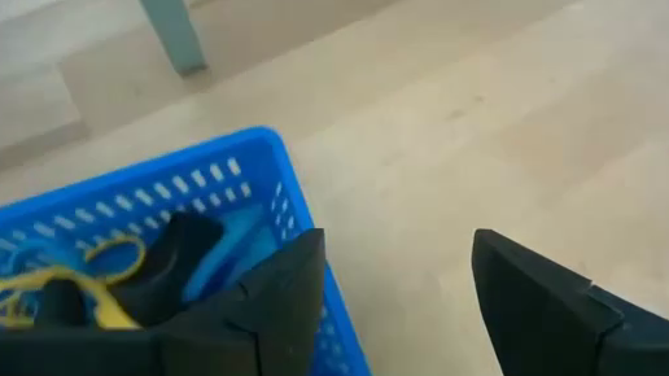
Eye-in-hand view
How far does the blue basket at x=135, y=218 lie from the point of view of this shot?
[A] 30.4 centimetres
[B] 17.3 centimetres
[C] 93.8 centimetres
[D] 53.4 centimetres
B
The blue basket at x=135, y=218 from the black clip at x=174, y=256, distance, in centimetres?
2.4 centimetres
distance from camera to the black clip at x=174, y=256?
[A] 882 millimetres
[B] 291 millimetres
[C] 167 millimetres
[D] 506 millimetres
C
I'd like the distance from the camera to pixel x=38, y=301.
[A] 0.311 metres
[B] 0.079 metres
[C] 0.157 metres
C
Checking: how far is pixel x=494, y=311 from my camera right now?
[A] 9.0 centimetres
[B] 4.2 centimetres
A
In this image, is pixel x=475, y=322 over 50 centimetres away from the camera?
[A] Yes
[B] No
B
